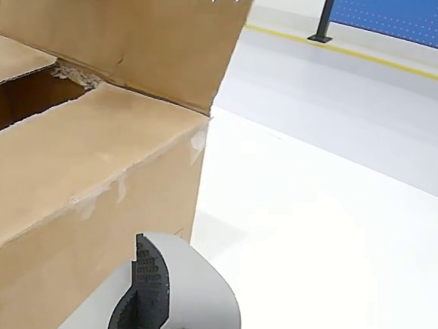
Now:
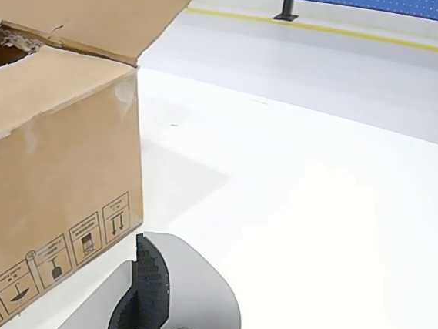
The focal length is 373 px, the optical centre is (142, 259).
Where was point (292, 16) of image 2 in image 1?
[327, 38]
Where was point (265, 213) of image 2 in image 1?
[262, 254]
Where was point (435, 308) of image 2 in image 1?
out of view
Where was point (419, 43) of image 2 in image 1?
out of view
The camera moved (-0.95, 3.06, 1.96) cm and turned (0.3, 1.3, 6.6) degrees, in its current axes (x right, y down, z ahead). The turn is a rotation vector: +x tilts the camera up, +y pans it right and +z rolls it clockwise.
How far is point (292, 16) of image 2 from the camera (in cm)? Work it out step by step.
In image 1: (327, 38)
Lens distortion: too large to triangulate
Estimated depth ≈ 252.1 cm
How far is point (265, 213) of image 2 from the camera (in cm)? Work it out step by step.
In image 1: (262, 254)
Lens distortion: small
With the camera's turn undone = (262, 254) rotated by (-0.3, -1.3, -6.6) degrees = (251, 243)
Disparity in y = 243 - 213 = 30 px
Pixels from centre = 243 - 259 = -16 px
Depth = (focal length · move down - pixels from centre · move ahead) / disparity = (373 · 3.06 - (-16) · 1.96) / 30 = (1141.38 - (-31.36)) / 30 = 1172.74 / 30 = 39.1 cm
